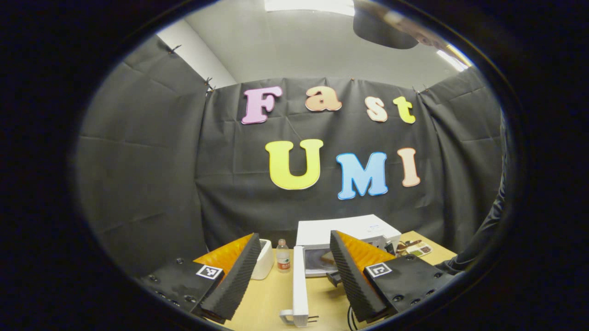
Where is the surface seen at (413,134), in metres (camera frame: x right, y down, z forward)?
(1.000, -0.320, 0.896)

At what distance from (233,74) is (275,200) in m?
2.69

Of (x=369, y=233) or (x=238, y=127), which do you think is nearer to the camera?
(x=369, y=233)

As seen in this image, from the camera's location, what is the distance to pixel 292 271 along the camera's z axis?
1.924 feet

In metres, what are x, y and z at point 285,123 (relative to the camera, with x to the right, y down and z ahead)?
(-0.056, -0.342, 0.947)

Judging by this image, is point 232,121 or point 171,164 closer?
point 171,164

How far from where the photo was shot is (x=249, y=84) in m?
1.01

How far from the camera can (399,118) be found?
0.93m

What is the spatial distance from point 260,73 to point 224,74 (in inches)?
25.40

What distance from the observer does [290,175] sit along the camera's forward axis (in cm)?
87.2

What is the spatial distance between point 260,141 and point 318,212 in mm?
630

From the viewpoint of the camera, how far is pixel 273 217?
0.83 metres

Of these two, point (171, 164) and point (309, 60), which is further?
point (309, 60)

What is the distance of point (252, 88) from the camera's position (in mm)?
996

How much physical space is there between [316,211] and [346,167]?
1.202 feet

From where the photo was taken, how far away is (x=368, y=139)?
3.013ft

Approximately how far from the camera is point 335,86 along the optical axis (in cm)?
99.7

